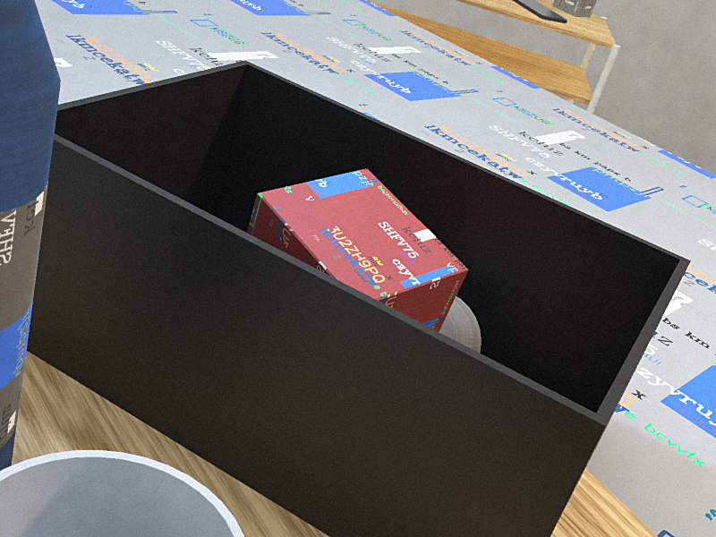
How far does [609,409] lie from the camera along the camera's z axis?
14.25 inches

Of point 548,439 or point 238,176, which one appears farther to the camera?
point 238,176

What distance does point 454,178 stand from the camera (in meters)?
0.561

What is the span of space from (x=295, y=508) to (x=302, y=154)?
249 millimetres

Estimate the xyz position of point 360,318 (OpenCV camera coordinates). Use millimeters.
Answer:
(1, 20, 386)

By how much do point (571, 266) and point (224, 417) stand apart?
22.5 cm

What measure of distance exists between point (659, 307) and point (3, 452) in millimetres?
301

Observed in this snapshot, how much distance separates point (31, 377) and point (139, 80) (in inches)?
17.89

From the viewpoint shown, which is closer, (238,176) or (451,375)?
(451,375)

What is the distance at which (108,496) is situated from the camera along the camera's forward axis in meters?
0.290

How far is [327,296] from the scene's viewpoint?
0.391m

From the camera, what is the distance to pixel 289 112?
599 millimetres

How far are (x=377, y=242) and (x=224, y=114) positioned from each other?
0.681 ft

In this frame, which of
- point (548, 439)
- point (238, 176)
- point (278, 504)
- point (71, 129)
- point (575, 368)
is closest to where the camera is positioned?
point (548, 439)

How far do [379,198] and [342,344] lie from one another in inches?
3.94

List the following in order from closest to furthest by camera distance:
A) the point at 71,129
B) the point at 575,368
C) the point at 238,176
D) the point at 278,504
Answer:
the point at 278,504, the point at 71,129, the point at 575,368, the point at 238,176

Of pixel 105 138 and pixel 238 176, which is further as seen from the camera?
pixel 238 176

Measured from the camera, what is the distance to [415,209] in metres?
0.580

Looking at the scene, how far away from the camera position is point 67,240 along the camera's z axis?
0.449m

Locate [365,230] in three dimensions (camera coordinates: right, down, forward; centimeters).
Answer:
(0.4, -1.8, 44.5)

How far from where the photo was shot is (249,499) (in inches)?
17.28

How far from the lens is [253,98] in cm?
60.8

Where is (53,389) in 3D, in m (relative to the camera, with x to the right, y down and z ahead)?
(-0.151, 0.060, 0.468)
